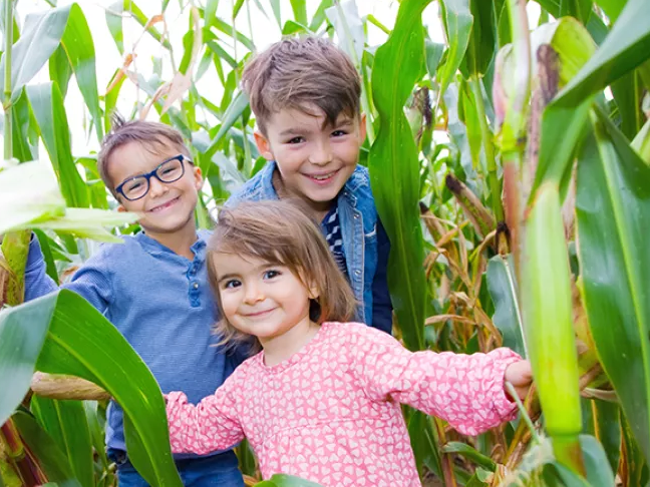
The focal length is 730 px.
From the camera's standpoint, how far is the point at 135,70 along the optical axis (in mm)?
1897

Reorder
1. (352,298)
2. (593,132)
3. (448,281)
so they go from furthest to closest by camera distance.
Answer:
(448,281) → (352,298) → (593,132)

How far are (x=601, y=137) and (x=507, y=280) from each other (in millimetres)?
518

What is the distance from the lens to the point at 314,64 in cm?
154

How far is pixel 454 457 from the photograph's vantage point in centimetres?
193

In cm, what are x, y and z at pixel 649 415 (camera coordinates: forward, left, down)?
(56, -24, 13)

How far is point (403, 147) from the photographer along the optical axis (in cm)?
123

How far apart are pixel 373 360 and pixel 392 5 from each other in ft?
5.96

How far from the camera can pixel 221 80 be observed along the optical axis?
2.25m

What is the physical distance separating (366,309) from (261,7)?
89 cm

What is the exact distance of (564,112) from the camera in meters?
0.53

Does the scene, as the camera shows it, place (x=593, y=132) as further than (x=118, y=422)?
No

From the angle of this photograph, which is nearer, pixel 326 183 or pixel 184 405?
pixel 184 405

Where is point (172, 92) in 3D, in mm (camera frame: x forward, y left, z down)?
(1357, 288, -284)

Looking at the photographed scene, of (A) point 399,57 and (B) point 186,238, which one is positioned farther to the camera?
(B) point 186,238

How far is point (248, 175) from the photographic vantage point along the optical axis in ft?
6.96

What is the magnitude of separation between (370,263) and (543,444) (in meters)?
1.10

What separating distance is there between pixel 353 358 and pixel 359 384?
0.04 metres

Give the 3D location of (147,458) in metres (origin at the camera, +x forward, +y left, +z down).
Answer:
(0.81, 0.20, 0.25)

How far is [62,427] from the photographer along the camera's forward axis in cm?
126

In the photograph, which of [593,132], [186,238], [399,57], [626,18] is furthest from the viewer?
[186,238]

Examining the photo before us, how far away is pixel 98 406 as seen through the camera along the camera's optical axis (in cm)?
173

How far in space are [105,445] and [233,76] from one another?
1075mm
